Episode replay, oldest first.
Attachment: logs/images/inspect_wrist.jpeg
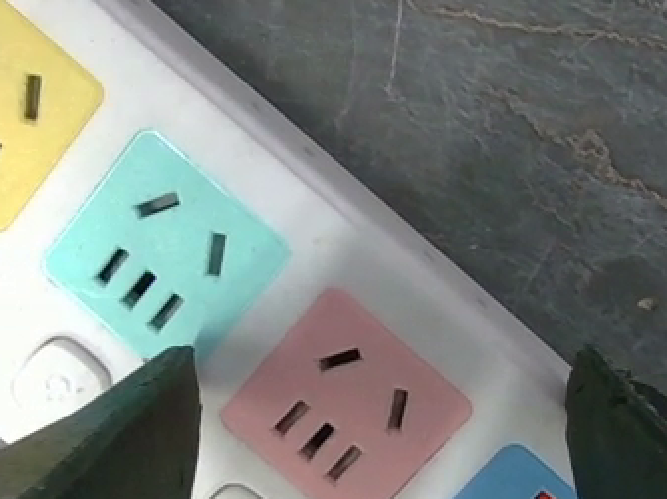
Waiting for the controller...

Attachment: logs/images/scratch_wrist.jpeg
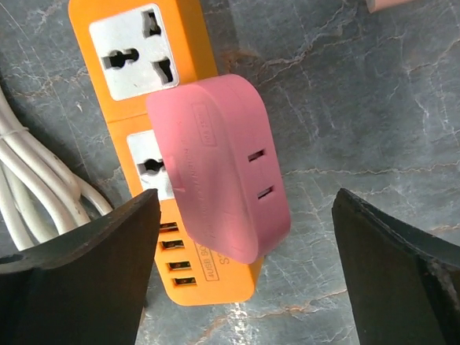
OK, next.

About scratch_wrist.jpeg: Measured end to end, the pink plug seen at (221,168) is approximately 2.7 in.
